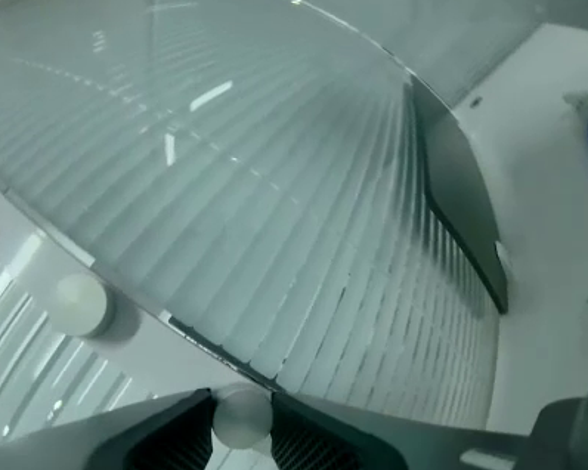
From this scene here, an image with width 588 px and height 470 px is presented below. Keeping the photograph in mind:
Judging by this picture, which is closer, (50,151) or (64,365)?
(64,365)

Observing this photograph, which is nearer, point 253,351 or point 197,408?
point 197,408

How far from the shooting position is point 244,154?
8.02 inches

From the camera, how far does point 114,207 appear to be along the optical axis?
0.127 meters

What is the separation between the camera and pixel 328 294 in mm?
173

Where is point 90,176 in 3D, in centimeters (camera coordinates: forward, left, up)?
(12.8, 14.8, 5.3)

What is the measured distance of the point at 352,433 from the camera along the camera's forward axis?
0.048m

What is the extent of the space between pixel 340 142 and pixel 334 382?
0.264 meters

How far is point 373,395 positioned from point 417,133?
0.419 metres

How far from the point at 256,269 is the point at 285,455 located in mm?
114

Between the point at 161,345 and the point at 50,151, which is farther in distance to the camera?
the point at 50,151

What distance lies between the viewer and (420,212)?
299mm

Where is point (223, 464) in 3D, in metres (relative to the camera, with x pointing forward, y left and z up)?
(0.081, 0.033, -0.131)

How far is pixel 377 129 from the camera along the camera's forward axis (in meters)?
0.361

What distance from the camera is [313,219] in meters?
0.203

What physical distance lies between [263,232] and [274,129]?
0.433ft

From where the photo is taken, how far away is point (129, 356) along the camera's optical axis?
77 millimetres

